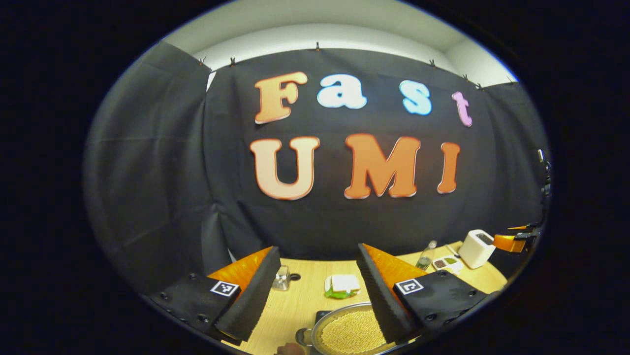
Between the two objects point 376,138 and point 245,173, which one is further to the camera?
point 245,173

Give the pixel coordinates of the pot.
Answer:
(344,333)

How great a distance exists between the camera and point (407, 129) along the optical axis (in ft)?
1.96

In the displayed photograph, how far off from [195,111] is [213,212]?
67.3cm

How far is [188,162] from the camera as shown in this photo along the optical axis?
600mm

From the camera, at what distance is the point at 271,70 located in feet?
2.14

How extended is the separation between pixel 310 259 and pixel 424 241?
0.68 meters

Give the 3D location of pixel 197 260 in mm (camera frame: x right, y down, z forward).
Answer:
(-575, 449, 513)

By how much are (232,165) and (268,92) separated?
0.48m

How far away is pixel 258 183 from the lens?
2.461ft

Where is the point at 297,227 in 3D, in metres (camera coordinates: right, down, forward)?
(-0.086, 0.274, 0.754)

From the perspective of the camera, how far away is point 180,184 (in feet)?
1.73

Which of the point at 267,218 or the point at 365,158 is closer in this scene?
the point at 365,158

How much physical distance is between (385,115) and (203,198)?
1022 mm

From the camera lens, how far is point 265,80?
66.0cm

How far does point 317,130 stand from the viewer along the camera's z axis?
2.178ft

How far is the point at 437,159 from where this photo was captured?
62.1 cm
